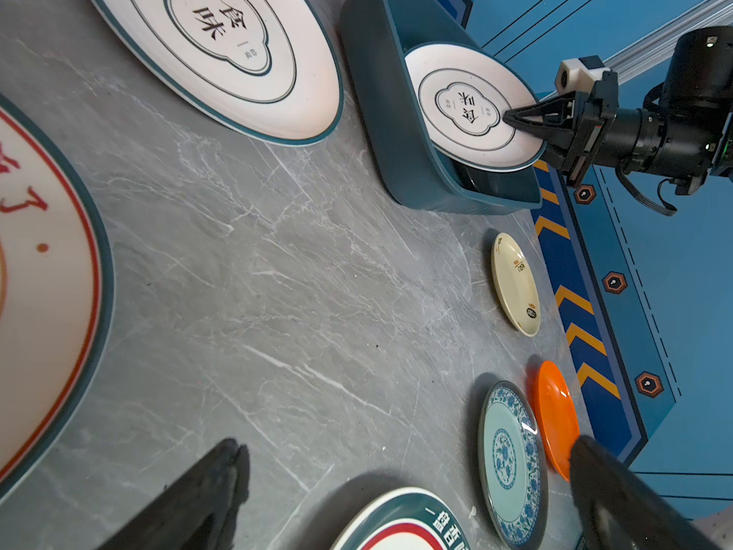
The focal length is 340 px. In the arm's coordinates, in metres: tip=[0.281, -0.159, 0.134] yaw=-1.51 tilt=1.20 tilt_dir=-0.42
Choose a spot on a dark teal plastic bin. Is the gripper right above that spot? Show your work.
Dark teal plastic bin: at (411, 161)
Spot straight below the gripper: (207, 464)
Offset right in the picture ≈ 0.093 m
Offset up in the picture ≈ 0.220 m
Picture right, in the arm's axes = (cos(yaw), sin(yaw)) = (cos(-1.51), sin(-1.51)) = (0.061, -0.998)
Picture up, in the arm's axes = (-sin(yaw), cos(yaw)) = (0.998, 0.061)
Move = offset right * picture right + offset up * picture up = 0.093 * (0.061, -0.998) + 0.220 * (0.998, 0.061) = (0.225, -0.079) m
New position = tip + move = (0.281, -0.159) + (0.225, -0.079) = (0.506, -0.238) m
Length of the move = sqrt(0.225^2 + (-0.079)^2) = 0.238 m
Lined up (within 0.02 m)? 0.238 >= 0.02, so no
